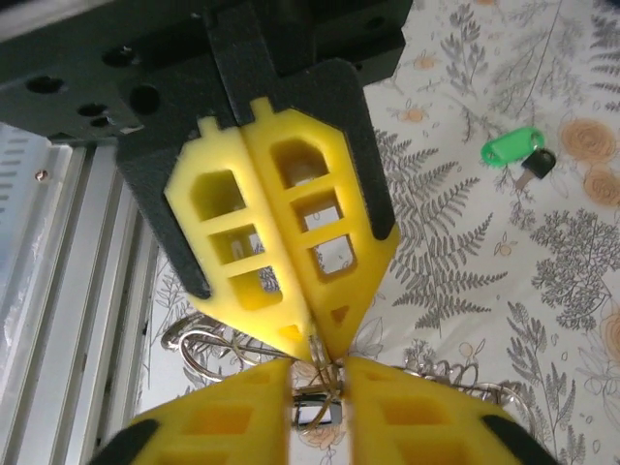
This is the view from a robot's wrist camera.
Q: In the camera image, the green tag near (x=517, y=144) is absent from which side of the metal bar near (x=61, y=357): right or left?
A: left
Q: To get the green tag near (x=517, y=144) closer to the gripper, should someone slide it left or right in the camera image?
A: left
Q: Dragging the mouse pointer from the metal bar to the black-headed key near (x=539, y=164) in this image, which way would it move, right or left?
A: right
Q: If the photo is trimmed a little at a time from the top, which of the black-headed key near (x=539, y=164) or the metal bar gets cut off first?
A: the black-headed key
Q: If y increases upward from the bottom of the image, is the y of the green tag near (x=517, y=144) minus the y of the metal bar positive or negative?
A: positive
